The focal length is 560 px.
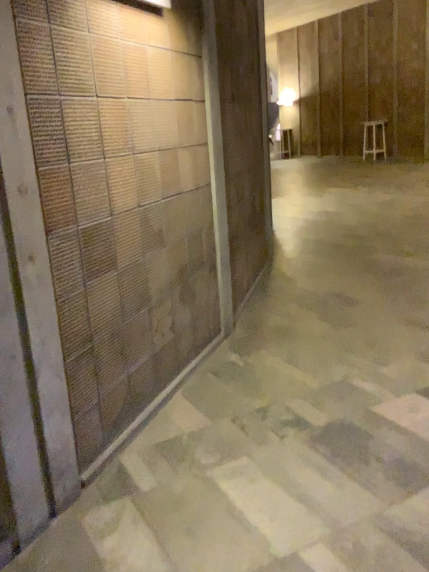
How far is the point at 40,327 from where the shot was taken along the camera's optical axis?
202 cm

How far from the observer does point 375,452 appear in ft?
8.13

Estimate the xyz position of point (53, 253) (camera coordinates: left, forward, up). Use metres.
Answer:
(0.61, 2.10, 0.12)

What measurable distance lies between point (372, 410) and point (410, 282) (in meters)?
2.27

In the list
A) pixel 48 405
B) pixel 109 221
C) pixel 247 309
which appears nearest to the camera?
pixel 48 405

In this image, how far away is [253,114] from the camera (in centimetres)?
487

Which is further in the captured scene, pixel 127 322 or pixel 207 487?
pixel 127 322

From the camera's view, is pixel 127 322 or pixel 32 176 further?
pixel 127 322

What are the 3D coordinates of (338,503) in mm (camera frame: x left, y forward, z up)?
(-469, 2166, -825)

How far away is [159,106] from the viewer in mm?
2850

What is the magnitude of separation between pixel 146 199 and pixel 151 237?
192mm

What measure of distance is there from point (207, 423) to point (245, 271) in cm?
204

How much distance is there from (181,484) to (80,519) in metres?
0.42

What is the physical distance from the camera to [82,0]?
2.17m

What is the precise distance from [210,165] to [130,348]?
4.66 ft

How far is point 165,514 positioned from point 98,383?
1.98 feet

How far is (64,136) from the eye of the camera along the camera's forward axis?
2.12m

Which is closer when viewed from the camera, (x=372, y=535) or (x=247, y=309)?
(x=372, y=535)

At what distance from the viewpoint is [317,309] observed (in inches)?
172

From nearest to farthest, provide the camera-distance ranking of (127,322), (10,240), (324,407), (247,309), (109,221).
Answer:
(10,240) < (109,221) < (127,322) < (324,407) < (247,309)

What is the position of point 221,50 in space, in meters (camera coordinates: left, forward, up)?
(-0.05, 3.99, 1.71)

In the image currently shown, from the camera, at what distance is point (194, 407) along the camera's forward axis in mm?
2959

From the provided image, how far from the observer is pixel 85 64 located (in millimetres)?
2214
